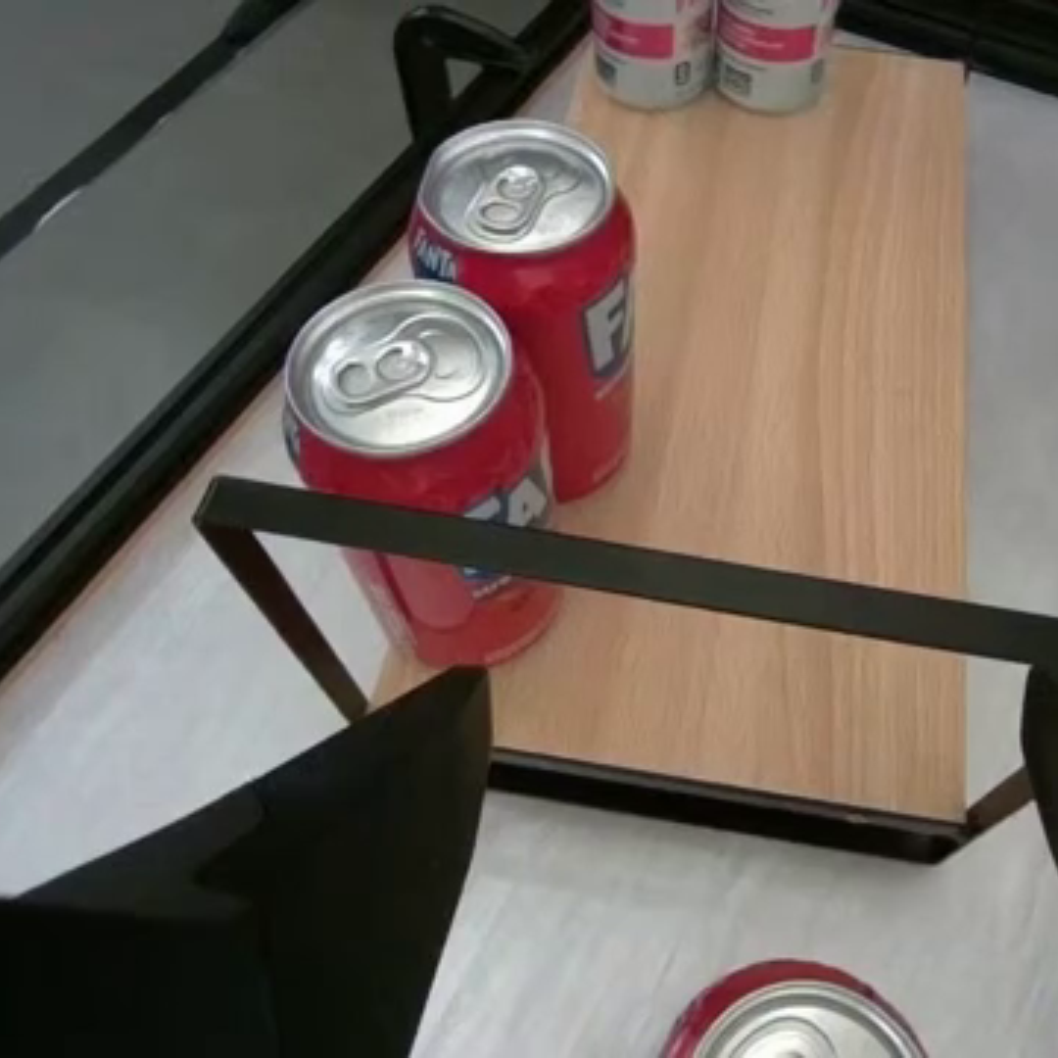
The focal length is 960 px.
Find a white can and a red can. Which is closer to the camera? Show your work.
White can: pixel (656, 45), depth ≈ 43.8 cm
Red can: pixel (518, 221), depth ≈ 25.2 cm
Comparison: 25.2 < 43.8
Closer to the camera: red can
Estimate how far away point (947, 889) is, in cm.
33.2
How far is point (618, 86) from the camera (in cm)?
46.1
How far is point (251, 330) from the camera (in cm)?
43.2
